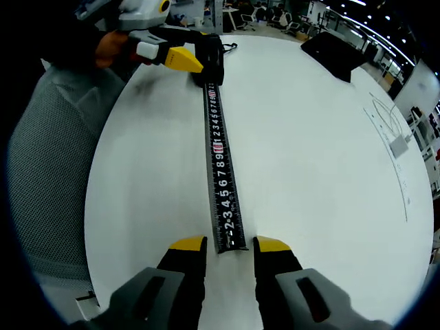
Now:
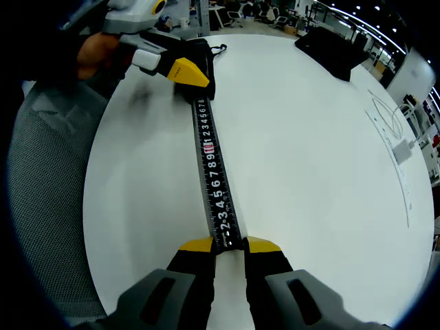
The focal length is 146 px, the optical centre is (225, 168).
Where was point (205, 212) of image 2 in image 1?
[208, 169]
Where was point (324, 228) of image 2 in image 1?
[318, 199]
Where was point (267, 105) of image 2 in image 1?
[269, 94]
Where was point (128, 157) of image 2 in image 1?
[143, 127]
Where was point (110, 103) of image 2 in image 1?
[128, 86]
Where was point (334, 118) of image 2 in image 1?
[331, 110]
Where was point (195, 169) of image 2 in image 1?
[203, 136]
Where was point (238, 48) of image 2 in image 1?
[248, 48]
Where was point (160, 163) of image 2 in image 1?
[172, 131]
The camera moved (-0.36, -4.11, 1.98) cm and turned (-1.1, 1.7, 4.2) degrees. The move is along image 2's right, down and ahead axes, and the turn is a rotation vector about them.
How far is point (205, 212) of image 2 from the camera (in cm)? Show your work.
Match in image 1: (208, 169)
Lens distortion: small
Without the rotation = (208, 169) rotated by (1.1, -1.7, -4.2) degrees = (204, 168)
Shift in y = 168 - 212 = -44 px
Pixels from centre = 168 - 168 = 0 px
Depth = (focal length * move down - pixels from centre * move ahead) / shift = (146 * (-4.11) - 0 * 1.98) / (-44) = (-600.06 - 0) / (-44) = -600.06 / (-44) = 13.6 cm
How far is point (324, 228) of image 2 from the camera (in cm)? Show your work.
Match in image 1: (318, 199)
Lens distortion: too large to triangulate
Depth ≈ 12.3 cm
